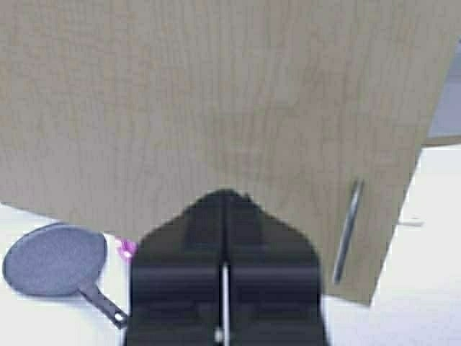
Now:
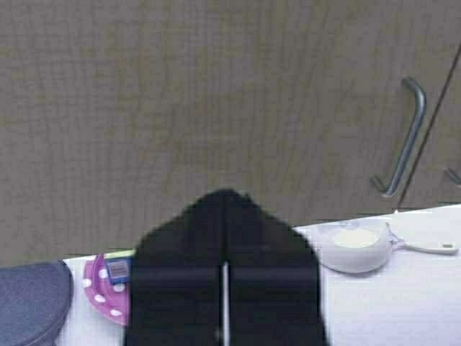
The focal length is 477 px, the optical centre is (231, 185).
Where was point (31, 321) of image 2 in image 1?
[75, 272]
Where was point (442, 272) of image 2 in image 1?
[409, 237]
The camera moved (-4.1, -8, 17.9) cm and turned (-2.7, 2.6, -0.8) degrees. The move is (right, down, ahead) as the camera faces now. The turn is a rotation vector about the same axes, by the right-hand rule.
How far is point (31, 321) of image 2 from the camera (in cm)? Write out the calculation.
In image 1: (75, 272)
Lens distortion: small
Corrected for the turn = (75, 272) rotated by (2.7, -2.6, 0.8) degrees = (51, 248)
Shift in y = 248 − 321 = -73 px
Pixels from centre = 248 − 185 = 63 px
Depth = (focal length × move down − pixels from centre × move ahead) / shift = (477 × (-8) − 63 × 17.9) / (-73) = (-3816 − 1127.7) / (-73) = -4943.7 / (-73) = 67.7 cm
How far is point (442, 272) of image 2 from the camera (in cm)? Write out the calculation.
In image 1: (409, 237)
Lens distortion: small
Corrected for the turn = (409, 237) rotated by (2.7, -2.6, 0.8) degrees = (383, 216)
Shift in x = 383 − 442 = -59 px
Pixels from centre = 383 − 231 = 152 px
Depth = (focal length × move right − pixels from centre × move ahead) / shift = (477 × (-4.1) − 152 × 17.9) / (-59) = (-1955.7 − 2720.8) / (-59) = -4676.5 / (-59) = 79.3 cm
